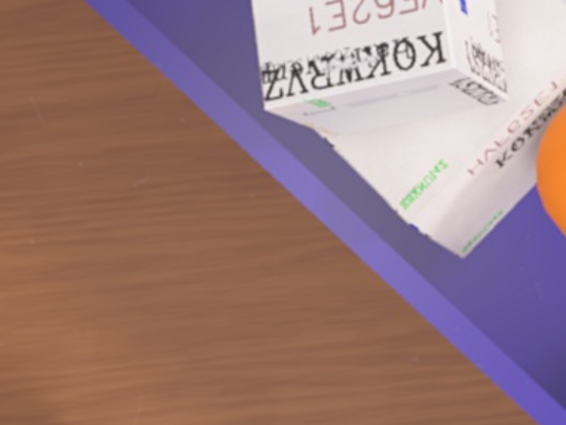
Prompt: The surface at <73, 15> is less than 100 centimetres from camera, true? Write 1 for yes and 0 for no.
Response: 1

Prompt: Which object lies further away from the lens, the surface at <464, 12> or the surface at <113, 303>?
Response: the surface at <113, 303>

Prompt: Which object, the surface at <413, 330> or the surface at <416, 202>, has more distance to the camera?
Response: the surface at <413, 330>

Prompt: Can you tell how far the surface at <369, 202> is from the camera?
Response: approximately 68.1 centimetres

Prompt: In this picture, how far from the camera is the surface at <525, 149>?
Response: approximately 61.0 centimetres

